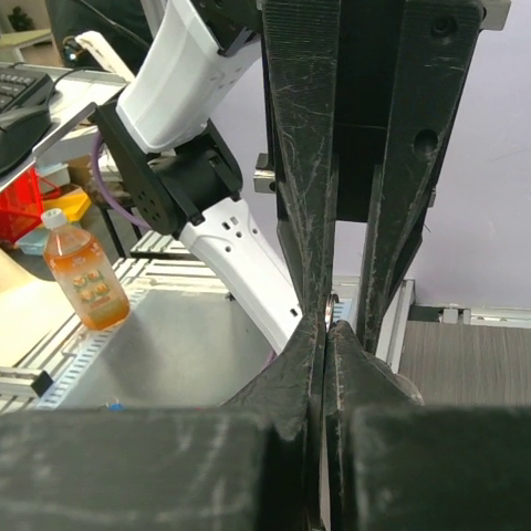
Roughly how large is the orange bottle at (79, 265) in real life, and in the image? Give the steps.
Actual span ≈ 20.2 cm
Edges: (48, 210), (113, 324)
Span in pixels = √((113 - 48)² + (324 - 210)²) = 131 px
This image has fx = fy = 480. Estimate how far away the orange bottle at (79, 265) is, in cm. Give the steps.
Distance = focal length · actual span / span in pixels = 480 · 20.2 / 131 = 74.0 cm
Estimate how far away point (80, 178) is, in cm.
306.2
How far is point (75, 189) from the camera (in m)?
3.047
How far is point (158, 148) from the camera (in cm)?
41.1
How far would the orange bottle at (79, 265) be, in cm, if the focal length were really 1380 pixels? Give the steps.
Distance = focal length · actual span / span in pixels = 1380 · 20.2 / 131 = 212.8 cm
